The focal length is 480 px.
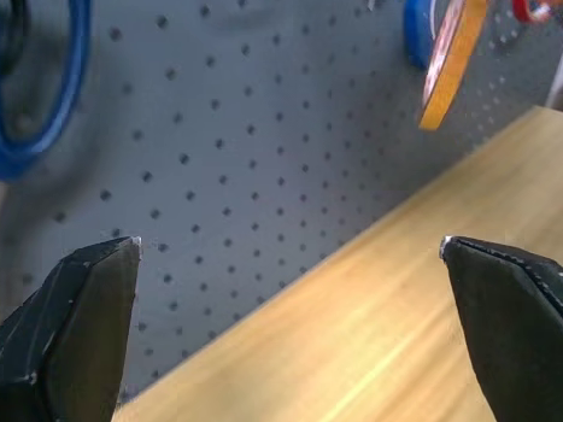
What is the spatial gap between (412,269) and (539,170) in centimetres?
22.3

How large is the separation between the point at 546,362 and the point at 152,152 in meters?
0.21

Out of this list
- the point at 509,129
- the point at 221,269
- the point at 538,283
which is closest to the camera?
the point at 538,283

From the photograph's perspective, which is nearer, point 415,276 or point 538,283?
point 538,283

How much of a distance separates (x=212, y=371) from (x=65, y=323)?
0.27 meters

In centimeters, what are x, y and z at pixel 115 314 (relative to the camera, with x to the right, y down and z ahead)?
(-3.1, 1.9, 8.7)

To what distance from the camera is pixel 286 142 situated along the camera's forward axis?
316mm

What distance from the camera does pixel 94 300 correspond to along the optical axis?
7.7cm

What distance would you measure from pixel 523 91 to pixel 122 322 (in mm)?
623

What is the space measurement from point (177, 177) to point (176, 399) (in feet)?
0.49

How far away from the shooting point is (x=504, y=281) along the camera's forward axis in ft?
0.28

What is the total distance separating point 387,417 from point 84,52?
26.6 cm

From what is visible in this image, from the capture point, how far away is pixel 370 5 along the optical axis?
31.9 cm

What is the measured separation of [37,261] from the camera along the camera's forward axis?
21.8 cm

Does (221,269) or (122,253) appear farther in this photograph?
(221,269)

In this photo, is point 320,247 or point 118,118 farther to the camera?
point 320,247

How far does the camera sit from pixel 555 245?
422 millimetres

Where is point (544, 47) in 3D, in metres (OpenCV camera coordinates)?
(0.316, -0.197, 0.586)

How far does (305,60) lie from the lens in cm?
29.8

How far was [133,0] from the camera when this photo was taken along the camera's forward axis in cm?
20.4

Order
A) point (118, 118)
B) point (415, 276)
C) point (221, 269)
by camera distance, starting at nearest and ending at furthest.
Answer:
point (118, 118), point (221, 269), point (415, 276)

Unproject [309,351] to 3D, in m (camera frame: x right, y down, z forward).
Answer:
(0.019, 0.099, 0.337)

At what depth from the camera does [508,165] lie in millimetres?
526
